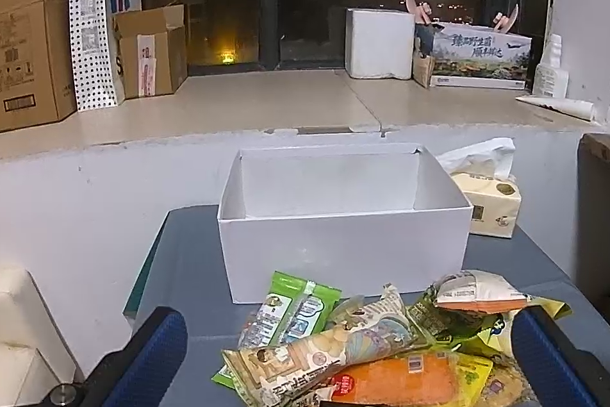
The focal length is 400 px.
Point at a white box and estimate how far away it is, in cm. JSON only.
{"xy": [350, 217], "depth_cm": 41.3}
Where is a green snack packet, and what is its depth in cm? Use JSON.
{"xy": [296, 307], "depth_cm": 39.7}
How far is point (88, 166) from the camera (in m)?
0.574
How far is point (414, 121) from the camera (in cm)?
69.6
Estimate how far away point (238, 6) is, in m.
1.008
